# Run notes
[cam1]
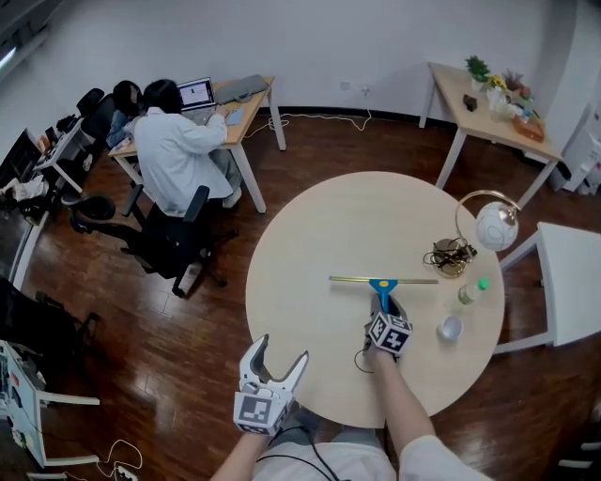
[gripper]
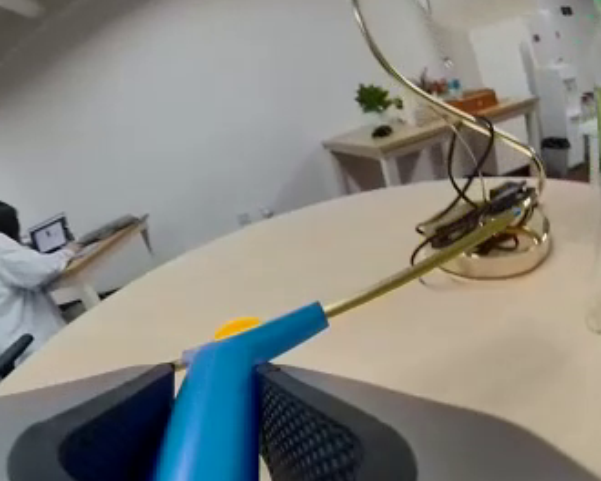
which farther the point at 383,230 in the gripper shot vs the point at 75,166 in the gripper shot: The point at 75,166 in the gripper shot
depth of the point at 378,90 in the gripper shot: 5.5 ft
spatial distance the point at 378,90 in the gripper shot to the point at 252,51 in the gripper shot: 3.1 ft
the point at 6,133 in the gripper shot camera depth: 4.9 ft
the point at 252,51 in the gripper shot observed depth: 5.8 ft
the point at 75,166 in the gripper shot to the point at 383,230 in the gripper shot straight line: 8.3 ft
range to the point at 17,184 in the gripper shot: 5.6 ft
